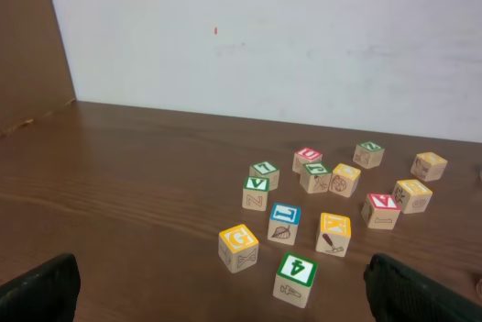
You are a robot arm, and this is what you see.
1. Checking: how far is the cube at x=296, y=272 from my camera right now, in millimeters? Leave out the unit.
259
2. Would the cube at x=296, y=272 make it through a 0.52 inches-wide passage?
No.
